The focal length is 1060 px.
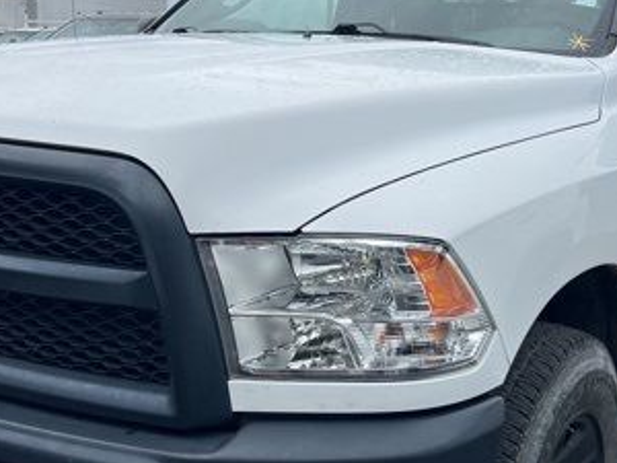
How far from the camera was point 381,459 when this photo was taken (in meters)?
1.75

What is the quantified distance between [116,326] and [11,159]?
35cm

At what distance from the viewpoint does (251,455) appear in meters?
1.74

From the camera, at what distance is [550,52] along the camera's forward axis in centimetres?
284

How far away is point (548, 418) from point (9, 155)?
1.18m

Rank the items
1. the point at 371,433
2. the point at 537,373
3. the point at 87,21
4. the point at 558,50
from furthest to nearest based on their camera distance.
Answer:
1. the point at 87,21
2. the point at 558,50
3. the point at 537,373
4. the point at 371,433

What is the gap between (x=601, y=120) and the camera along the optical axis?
2.60 m

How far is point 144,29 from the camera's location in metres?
3.83

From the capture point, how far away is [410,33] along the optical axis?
311 cm

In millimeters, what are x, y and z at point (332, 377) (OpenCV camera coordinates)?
(40, 249, 1793)

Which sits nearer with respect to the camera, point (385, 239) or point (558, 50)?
point (385, 239)

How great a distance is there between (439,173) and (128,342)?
0.66m

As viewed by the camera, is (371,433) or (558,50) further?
(558,50)

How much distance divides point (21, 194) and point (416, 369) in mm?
784

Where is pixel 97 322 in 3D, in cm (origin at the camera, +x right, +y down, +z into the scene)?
(-38, 16, 191)

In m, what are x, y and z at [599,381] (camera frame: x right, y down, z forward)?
(0.66, 0.34, 2.40)

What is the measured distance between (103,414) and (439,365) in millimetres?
598

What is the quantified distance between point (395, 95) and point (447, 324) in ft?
1.70

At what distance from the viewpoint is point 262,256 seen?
1.81 meters

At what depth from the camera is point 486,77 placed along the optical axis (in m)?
2.37

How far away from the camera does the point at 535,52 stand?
284cm

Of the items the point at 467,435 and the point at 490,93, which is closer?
the point at 467,435

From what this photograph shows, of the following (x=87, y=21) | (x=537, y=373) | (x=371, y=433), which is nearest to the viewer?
(x=371, y=433)
